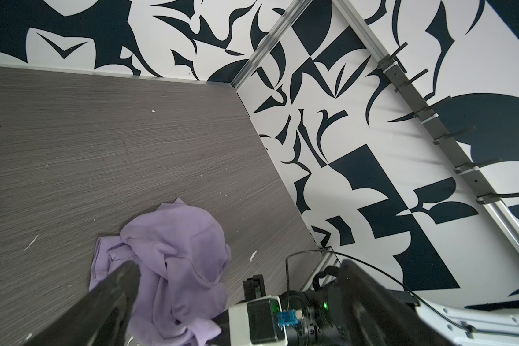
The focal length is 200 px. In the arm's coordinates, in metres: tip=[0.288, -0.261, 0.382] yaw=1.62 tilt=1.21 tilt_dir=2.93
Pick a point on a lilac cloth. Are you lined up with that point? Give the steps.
Lilac cloth: pixel (172, 239)
Where the gripper would land if lowered straight down: (103, 314)
Gap right in the picture ~ 0.071 m
Gap up in the picture ~ 0.106 m
Picture right, in the arm's axes = (cos(yaw), sin(yaw)) = (cos(1.62), sin(1.62)) = (-0.049, 0.999)
Picture up, in the arm's axes = (-sin(yaw), cos(yaw)) = (-0.999, -0.049)
Move = gap right * picture right + gap up * picture up = 0.071 * (-0.049, 0.999) + 0.106 * (-0.999, -0.049) = (-0.109, 0.066) m
New position = tip + move = (0.288, -0.261) + (-0.109, 0.066) = (0.179, -0.195) m
Length of the move = sqrt((-0.109)**2 + 0.066**2) = 0.127 m
Lined up (within 0.02 m)? 0.127 >= 0.02, so no
